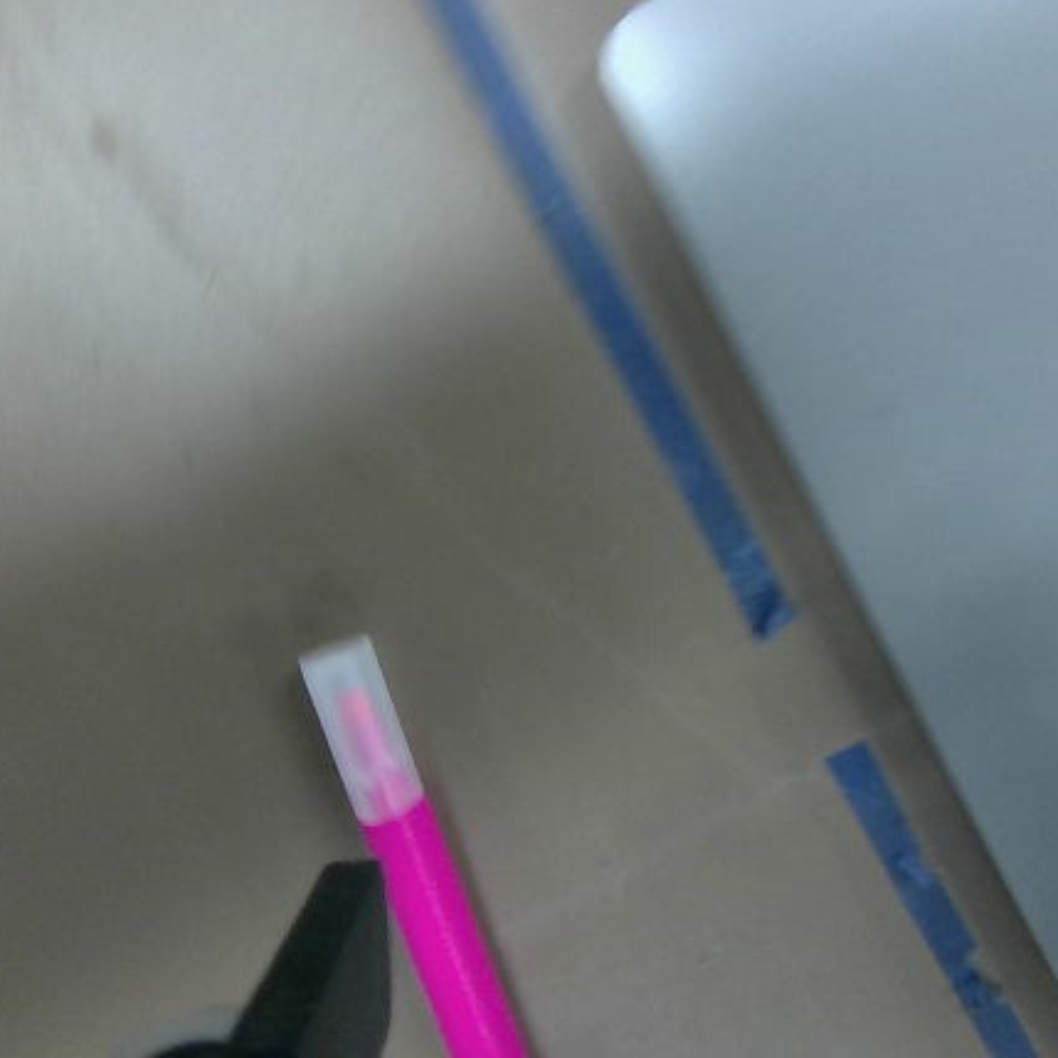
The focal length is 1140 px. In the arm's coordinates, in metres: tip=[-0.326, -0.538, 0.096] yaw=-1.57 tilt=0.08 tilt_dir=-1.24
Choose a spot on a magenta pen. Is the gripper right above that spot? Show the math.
Magenta pen: pixel (346, 681)
Spot straight below the gripper: (667, 692)
Gap right in the picture ~ -0.069 m
Gap up in the picture ~ 0.006 m
Picture right, in the arm's axes = (cos(yaw), sin(yaw)) = (cos(-1.57), sin(-1.57)) = (0.001, -1.000)
Picture up, in the arm's axes = (-sin(yaw), cos(yaw)) = (1.000, 0.001)
Move = gap right * picture right + gap up * picture up = -0.069 * (0.001, -1.000) + 0.006 * (1.000, 0.001) = (0.006, 0.069) m
Target = tip + move = (-0.326, -0.538) + (0.006, 0.069) = (-0.320, -0.469) m
Length of the move = sqrt(0.006**2 + 0.069**2) = 0.069 m
Lined up (within 0.02 m)? 0.069 >= 0.02, so no
